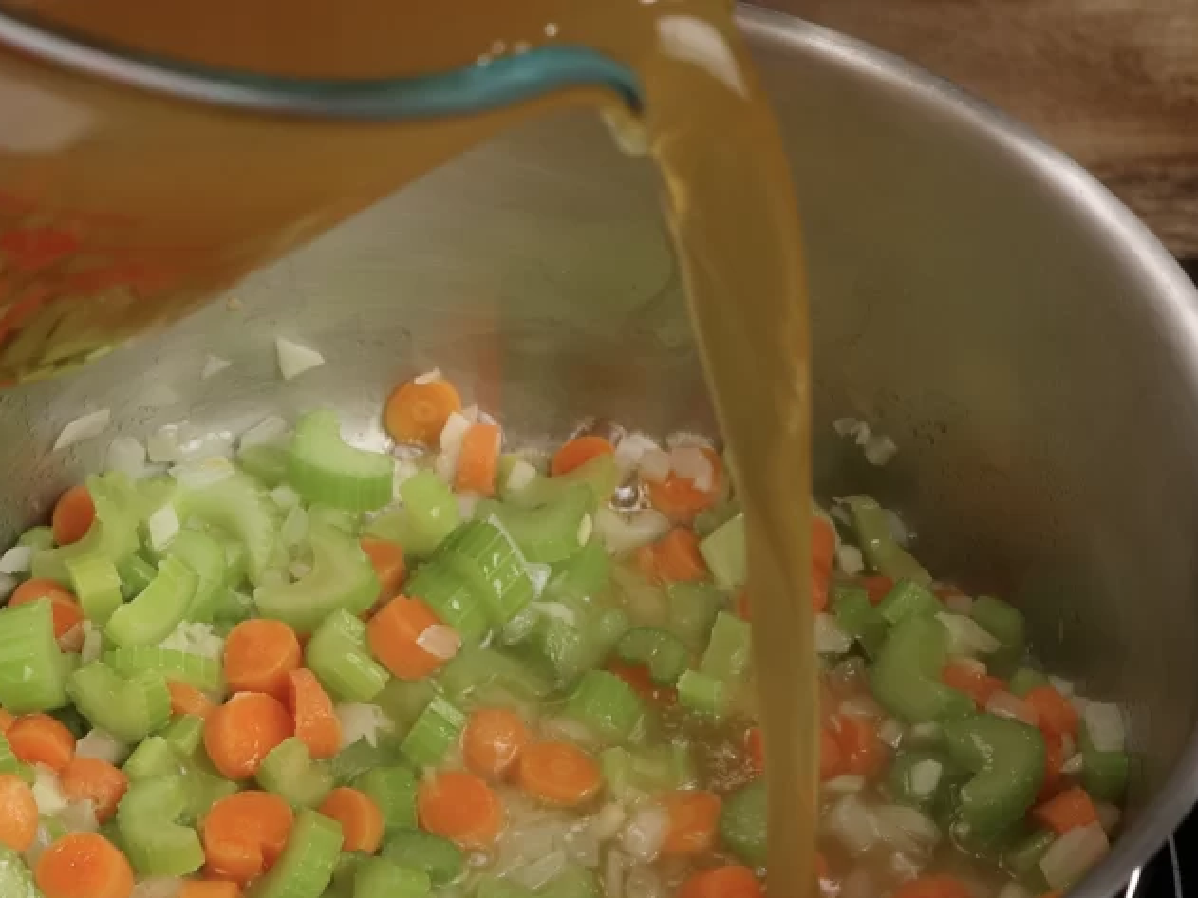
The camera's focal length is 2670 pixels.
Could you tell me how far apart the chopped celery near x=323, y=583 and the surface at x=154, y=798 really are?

Approx. 5.5 centimeters.

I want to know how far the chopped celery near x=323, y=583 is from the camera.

Approx. 47.9 centimeters.

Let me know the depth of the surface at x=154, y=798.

Approx. 44.7 centimeters.

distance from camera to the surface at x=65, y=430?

Approx. 48.7 centimeters.

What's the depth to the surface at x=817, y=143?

Approx. 44.5 centimeters.

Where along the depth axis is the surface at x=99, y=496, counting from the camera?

Approx. 48.5 centimeters.

